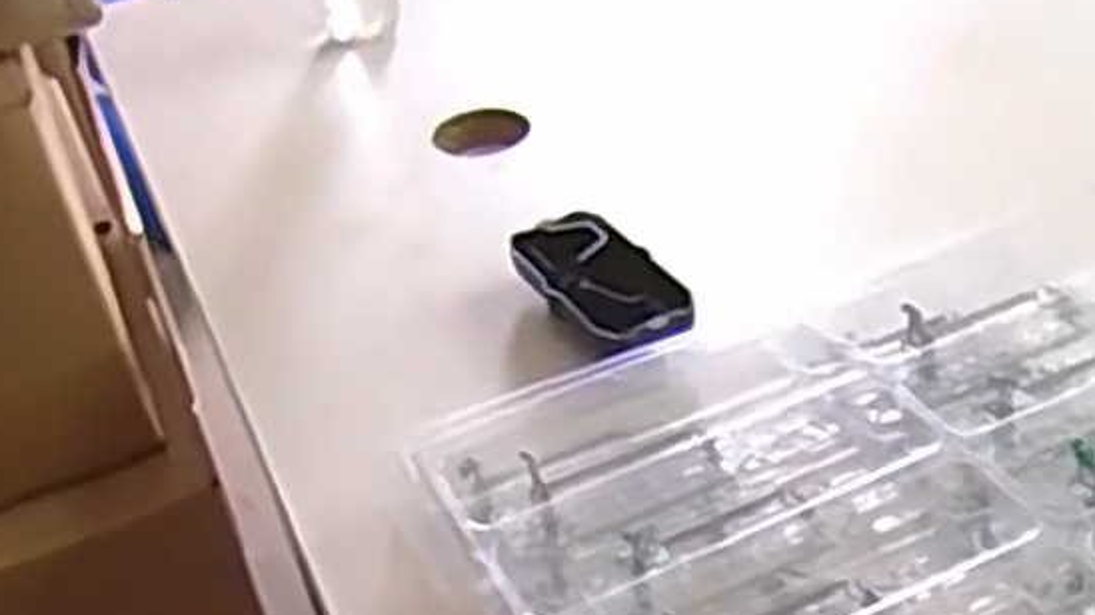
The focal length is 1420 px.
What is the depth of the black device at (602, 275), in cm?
67.3
